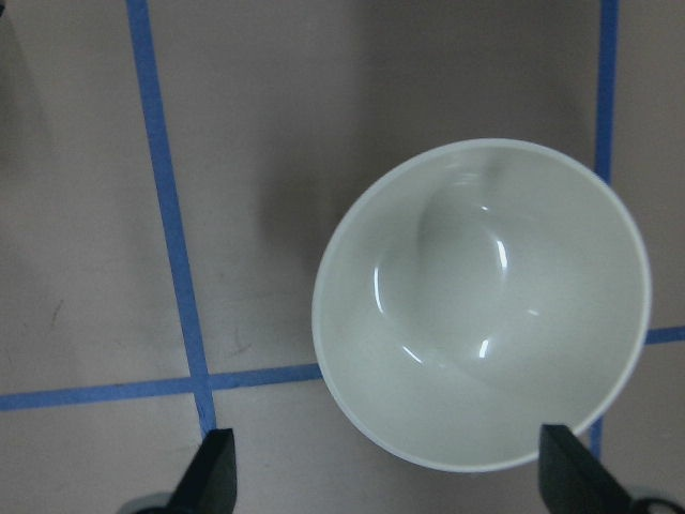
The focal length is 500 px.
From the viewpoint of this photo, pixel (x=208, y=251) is 26.6 centimetres away.
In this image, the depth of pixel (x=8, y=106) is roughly 24.0 centimetres.
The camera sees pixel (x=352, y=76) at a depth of 25.1 centimetres.
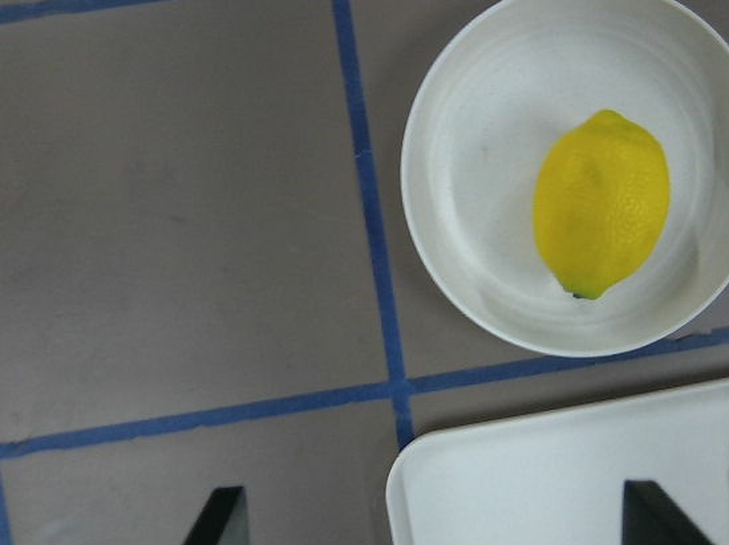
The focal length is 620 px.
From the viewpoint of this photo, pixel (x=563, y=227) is 29.6 centimetres away.
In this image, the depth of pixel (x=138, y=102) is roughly 34.5 centimetres.
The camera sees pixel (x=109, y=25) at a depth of 34.2 centimetres.
